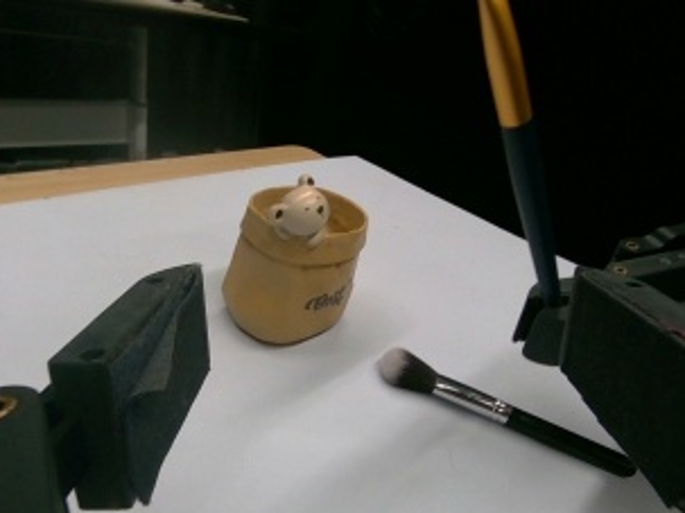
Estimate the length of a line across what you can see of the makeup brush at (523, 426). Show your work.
Actual size ≈ 14.8 cm
Opposite edges: (382, 359), (625, 475)
Size in pixels = √((625 - 382)² + (475 - 359)²) = 269 px
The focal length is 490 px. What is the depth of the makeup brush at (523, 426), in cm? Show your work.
Depth = focal length · actual size / size in pixels = 490 · 14.8 / 269 = 27.0 cm
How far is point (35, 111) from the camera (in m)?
1.496
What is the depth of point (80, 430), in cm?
6.5
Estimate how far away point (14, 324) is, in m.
0.274
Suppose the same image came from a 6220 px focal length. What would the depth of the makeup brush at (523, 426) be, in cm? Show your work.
Depth = focal length · actual size / size in pixels = 6220 · 14.8 / 269 = 342.2 cm
